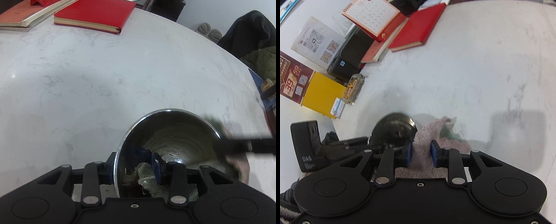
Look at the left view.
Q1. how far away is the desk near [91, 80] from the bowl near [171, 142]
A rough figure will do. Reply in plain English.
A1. I get 149mm.

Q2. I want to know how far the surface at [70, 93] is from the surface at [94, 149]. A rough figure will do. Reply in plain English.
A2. It's about 90mm.

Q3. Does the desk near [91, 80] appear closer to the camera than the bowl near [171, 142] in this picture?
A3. no

